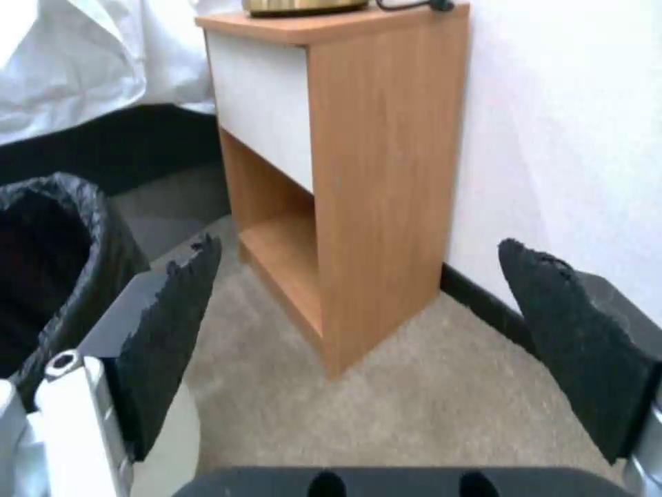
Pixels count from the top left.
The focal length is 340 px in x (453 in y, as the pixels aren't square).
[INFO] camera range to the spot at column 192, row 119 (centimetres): 79.3
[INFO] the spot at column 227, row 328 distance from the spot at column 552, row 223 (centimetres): 63.4
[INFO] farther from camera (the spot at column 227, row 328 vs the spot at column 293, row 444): spot at column 227, row 328
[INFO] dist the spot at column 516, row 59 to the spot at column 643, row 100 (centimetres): 16.5
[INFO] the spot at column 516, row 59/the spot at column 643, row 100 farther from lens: spot at column 516, row 59
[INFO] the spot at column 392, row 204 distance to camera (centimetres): 58.3
